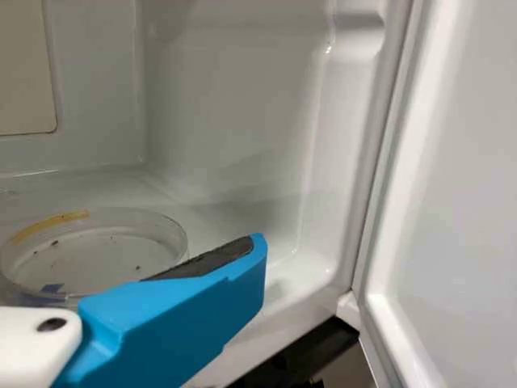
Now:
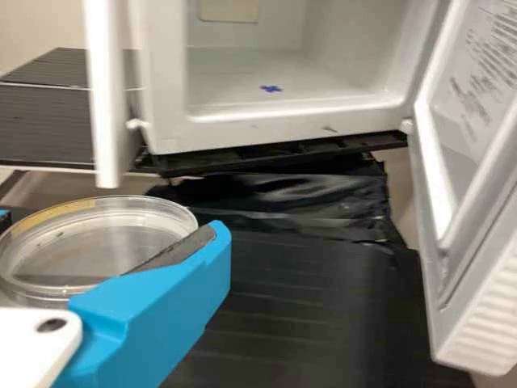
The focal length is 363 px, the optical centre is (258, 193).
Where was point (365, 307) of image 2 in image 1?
out of view
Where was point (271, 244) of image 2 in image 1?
out of view
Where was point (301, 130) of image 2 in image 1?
out of view
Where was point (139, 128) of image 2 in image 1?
out of view
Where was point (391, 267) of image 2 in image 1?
out of view
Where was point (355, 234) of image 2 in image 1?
out of view
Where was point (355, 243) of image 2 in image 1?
out of view
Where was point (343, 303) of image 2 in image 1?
out of view
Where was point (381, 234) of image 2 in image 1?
out of view
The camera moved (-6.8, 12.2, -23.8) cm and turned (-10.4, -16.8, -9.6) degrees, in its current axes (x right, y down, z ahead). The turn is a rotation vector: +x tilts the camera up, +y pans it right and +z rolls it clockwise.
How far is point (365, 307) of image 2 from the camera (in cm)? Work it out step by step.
In image 1: out of view, so can't triangulate
Depth ≈ 31.8 cm
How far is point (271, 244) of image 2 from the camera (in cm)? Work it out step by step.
In image 1: out of view, so can't triangulate
Depth ≈ 37.1 cm
